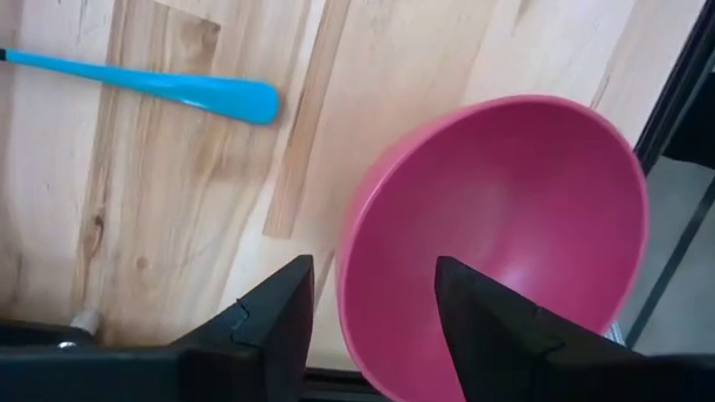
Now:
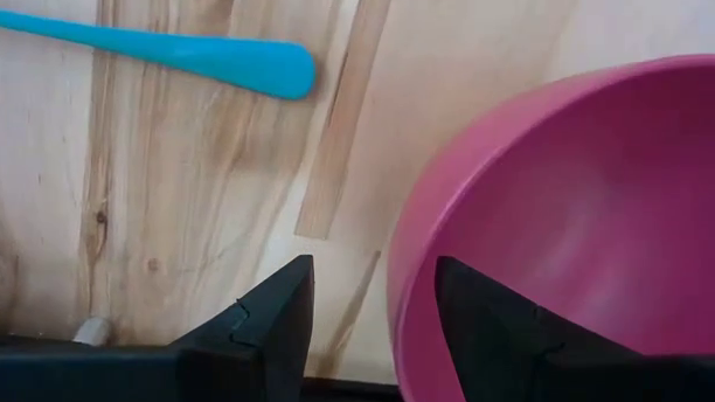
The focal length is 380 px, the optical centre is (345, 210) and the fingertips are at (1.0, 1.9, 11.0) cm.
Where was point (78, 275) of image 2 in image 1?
[75, 271]
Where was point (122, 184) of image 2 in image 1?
[118, 191]
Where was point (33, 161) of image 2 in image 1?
[44, 172]
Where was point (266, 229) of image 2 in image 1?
[239, 231]
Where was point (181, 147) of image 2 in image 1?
[169, 162]
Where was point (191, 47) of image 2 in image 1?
[180, 83]
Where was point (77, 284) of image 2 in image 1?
[73, 279]
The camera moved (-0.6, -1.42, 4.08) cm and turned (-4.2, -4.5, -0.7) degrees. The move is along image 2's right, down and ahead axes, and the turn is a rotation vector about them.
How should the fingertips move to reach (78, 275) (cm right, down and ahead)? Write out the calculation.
Match in image 1: (75, 271)
Lens distortion: small
With the camera's turn undone = (75, 271) rotated by (4.2, 4.5, 0.7) degrees = (119, 237)
Disparity in x = 119 - 78 = 41 px
Pixels from centre = 119 - 345 = -226 px
Depth = (focal length * move right - pixels from centre * move ahead) / disparity = (380 * (-0.6) - (-226) * 4.08) / 41 = (-228 - (-922.08)) / 41 = 694.08 / 41 = 16.9 cm
Right of the camera = (x - centre x) * depth / focal length = (78 - 345) * 16.9 / 380 = -11.9 cm
Down from the camera = (y - centre y) * depth / focal length = (275 - 210) * 16.9 / 380 = 2.9 cm
Offset = (right, down, depth) - fingertips = (-11.9, 2.9, 16.9) - (1.0, 1.9, 11.0) = (-12.9, 1.0, 5.9) cm
Between the fingers? no
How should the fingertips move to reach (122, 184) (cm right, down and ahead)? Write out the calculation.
Match in image 1: (118, 191)
Lens distortion: small
With the camera's turn undone = (118, 191) rotated by (4.2, 4.5, 0.7) degrees = (156, 162)
Disparity in x = 156 - 122 = 34 px
Pixels from centre = 156 - 345 = -189 px
Depth = (focal length * move right - pixels from centre * move ahead) / disparity = (380 * (-0.6) - (-189) * 4.08) / 34 = (-228 - (-771.12)) / 34 = 543.12 / 34 = 16.0 cm
Right of the camera = (x - centre x) * depth / focal length = (122 - 345) * 16.0 / 380 = -9.4 cm
Down from the camera = (y - centre y) * depth / focal length = (184 - 210) * 16.0 / 380 = -1.1 cm
Offset = (right, down, depth) - fingertips = (-9.4, -1.1, 16.0) - (1.0, 1.9, 11.0) = (-10.4, -3.0, 5.0) cm
Between the fingers? no
